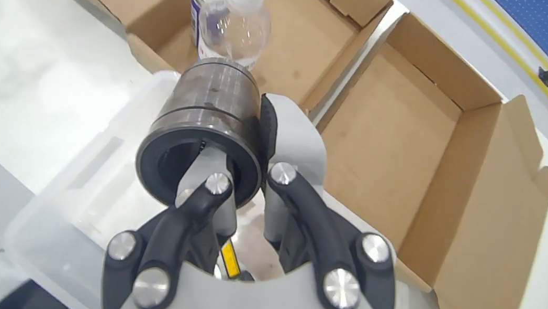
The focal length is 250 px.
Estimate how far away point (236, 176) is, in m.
0.112
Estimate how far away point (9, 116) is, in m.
0.279
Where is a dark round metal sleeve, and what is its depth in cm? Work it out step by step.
Pixel: (202, 130)
Endpoints: (149, 131), (261, 133)
Apparent size = sqrt((261 - 149)**2 + (133 - 131)**2) = 112 px
Actual size ~ 5.0 cm
Depth = focal length * actual size / apparent size = 250 * 5.0 / 112 = 11.2 cm
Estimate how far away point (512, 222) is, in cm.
37.7
